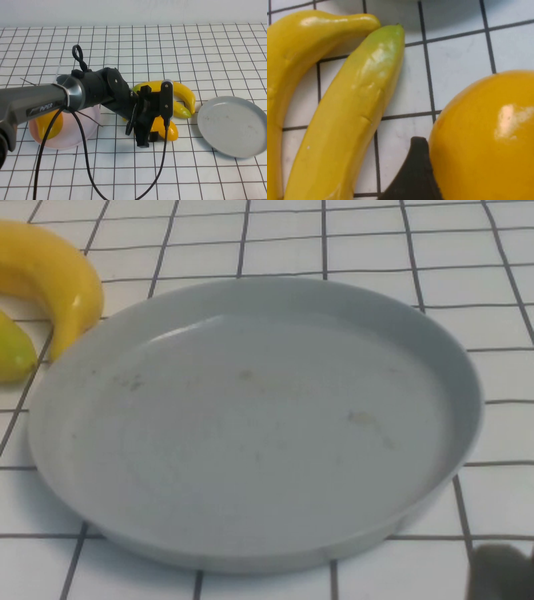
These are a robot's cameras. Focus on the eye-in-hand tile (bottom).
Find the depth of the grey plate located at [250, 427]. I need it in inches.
Along the camera's viewing axis, the grey plate located at [250, 427] is 13.9 in out.
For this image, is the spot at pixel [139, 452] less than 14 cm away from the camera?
no
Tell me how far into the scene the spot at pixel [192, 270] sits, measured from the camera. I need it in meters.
The distance from the camera to the spot at pixel [192, 270] is 0.472 m.
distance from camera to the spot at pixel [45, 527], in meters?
From the viewpoint of this photo, the spot at pixel [45, 527] is 0.313 m away.
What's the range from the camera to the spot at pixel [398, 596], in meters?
The z-distance from the camera to the spot at pixel [398, 596] is 0.279 m.
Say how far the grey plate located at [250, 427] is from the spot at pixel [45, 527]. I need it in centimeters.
The straight-line distance between the grey plate located at [250, 427] and the spot at pixel [45, 527] is 9.7 cm.
